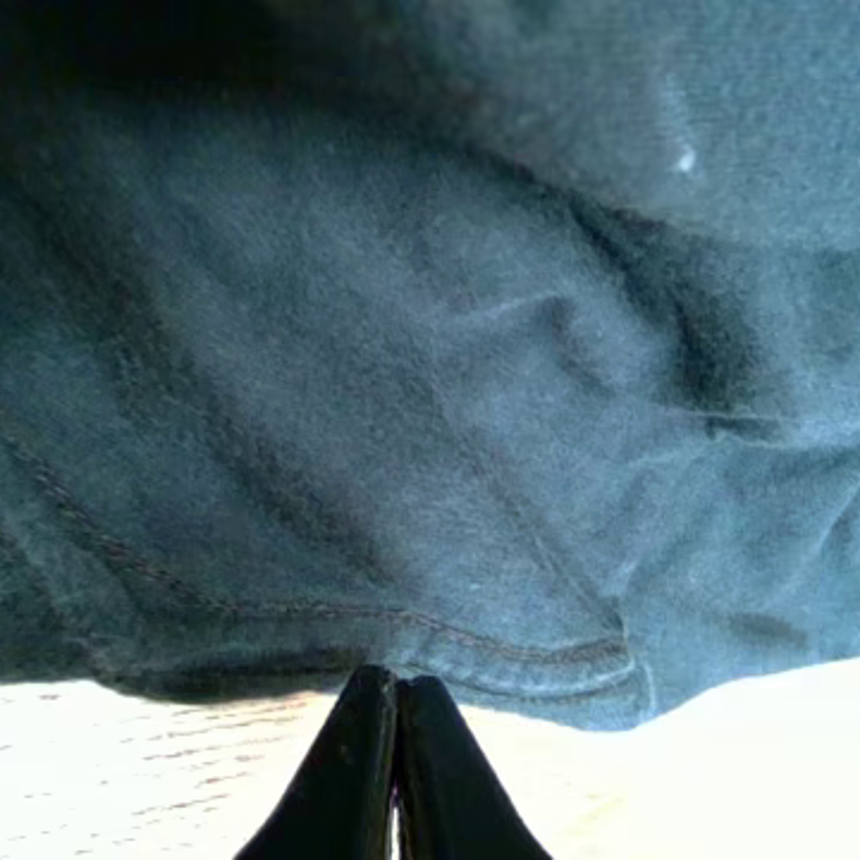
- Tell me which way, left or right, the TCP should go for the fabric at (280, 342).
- Left.
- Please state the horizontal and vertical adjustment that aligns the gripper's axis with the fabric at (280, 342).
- Left 1.3 cm, up 4.2 cm.
